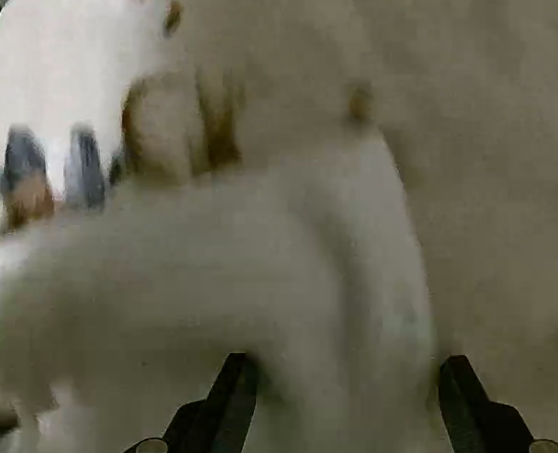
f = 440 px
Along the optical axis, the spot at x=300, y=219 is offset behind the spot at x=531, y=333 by 3 cm.
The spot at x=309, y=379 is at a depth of 14 cm.
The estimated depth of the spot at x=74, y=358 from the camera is 18 cm.
